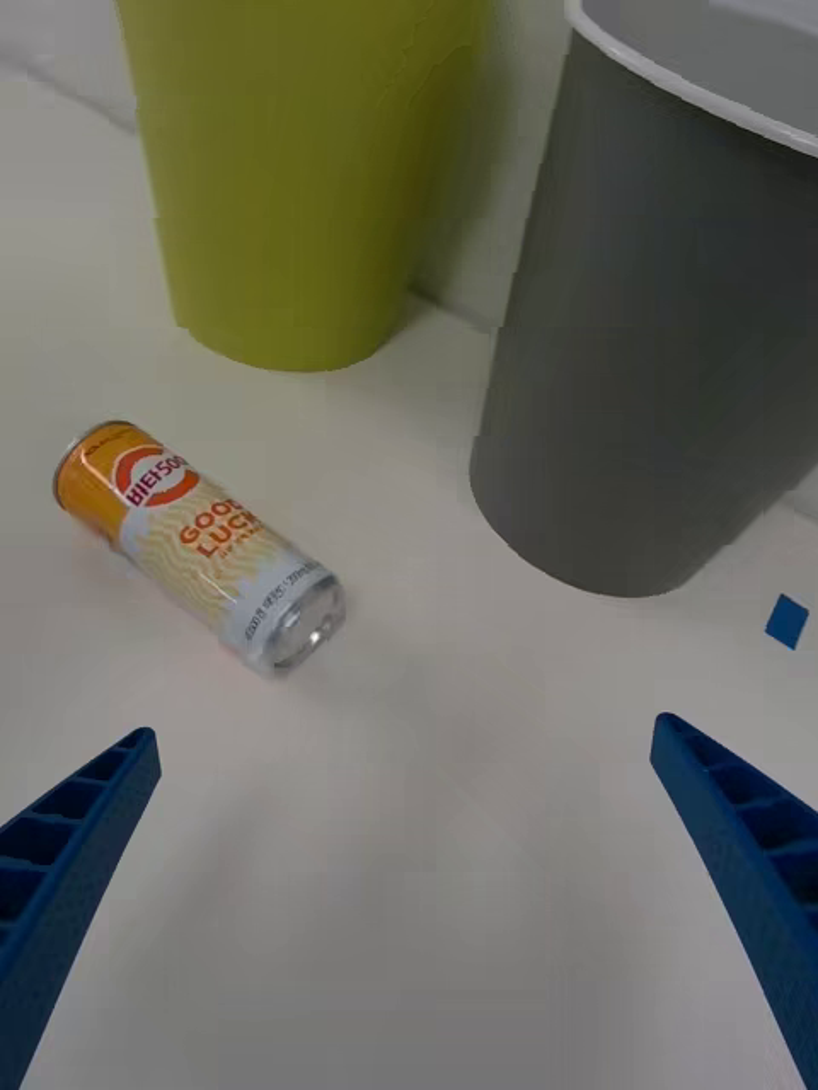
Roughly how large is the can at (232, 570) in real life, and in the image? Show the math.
Physical span: about 14.1 cm
Opposite edges: (78, 439), (320, 645)
Span in the image = sqrt((320 - 78)^2 + (645 - 439)^2) = 318 px
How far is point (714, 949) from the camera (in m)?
0.264
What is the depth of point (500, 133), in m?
0.425
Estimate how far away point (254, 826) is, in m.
0.257
